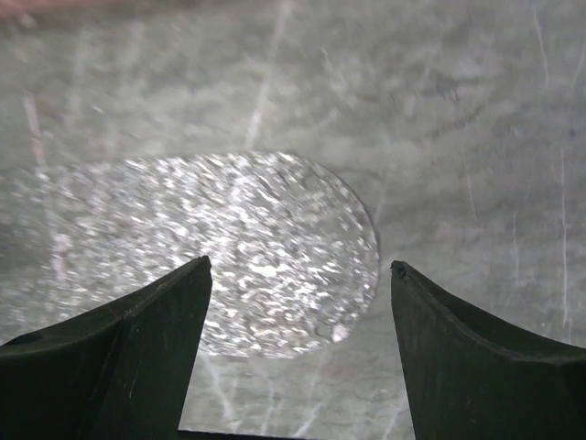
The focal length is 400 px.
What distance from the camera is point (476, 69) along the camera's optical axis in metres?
0.181

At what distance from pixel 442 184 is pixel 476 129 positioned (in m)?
0.030

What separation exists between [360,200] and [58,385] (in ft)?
0.533

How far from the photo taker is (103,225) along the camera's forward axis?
24.1cm

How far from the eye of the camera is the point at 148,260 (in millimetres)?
240

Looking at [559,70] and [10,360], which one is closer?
[10,360]

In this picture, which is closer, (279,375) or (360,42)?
(360,42)

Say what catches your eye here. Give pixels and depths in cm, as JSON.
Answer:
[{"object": "tray", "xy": [192, 238], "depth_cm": 23.0}]

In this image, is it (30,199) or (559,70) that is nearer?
(559,70)

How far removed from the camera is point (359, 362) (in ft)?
0.739

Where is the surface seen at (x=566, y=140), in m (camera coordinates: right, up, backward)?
(0.128, 0.037, -0.179)

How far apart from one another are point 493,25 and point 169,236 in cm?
19.8

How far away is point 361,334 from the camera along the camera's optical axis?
22.1 centimetres

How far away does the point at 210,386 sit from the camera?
0.251 m

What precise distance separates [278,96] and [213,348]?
5.99 inches

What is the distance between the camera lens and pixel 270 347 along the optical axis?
235 mm

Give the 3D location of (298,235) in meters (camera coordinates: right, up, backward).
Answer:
(0.003, -0.008, -0.216)

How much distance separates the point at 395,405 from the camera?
22.7 centimetres
